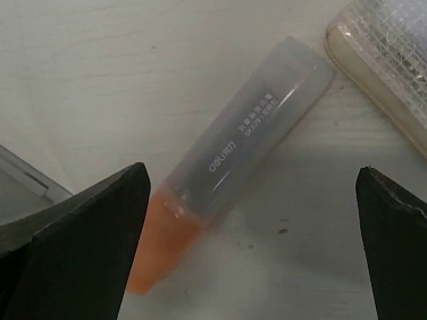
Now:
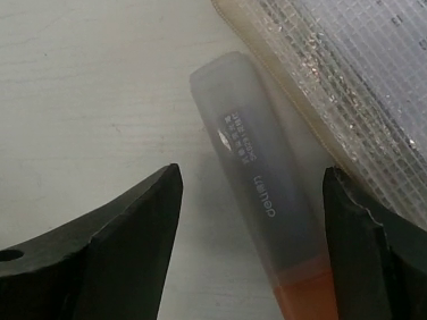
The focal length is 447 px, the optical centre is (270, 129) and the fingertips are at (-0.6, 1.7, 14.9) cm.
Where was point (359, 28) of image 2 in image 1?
out of view
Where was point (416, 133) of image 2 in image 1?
out of view
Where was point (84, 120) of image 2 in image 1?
[195, 115]
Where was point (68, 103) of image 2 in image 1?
[177, 97]
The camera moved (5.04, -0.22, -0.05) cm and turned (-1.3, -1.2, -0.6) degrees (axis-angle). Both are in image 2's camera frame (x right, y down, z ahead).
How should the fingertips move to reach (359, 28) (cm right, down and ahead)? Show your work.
In image 1: out of view, so can't triangulate
Depth by eye ≈ 13.4 cm
Right of the camera = (x − centre x) × depth ÷ focal length = (359 − 270) × 13.4 ÷ 447 = 2.7 cm
Down from the camera = (y − centre y) × depth ÷ focal length = (28 − 129) × 13.4 ÷ 447 = -3.0 cm
From the fingertips = (right, down, depth) − fingertips = (2.7, -3.0, 13.4) − (-0.6, 1.7, 14.9) = (3.3, -4.7, -1.5) cm
Between the fingers? no
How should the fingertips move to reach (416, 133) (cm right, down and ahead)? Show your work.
In image 1: out of view, so can't triangulate
Depth by eye ≈ 13.1 cm
Right of the camera = (x − centre x) × depth ÷ focal length = (416 − 270) × 13.1 ÷ 447 = 4.3 cm
Down from the camera = (y − centre y) × depth ÷ focal length = (133 − 129) × 13.1 ÷ 447 = 0.1 cm
From the fingertips = (right, down, depth) − fingertips = (4.3, 0.1, 13.1) − (-0.6, 1.7, 14.9) = (4.9, -1.6, -1.8) cm
Between the fingers? no
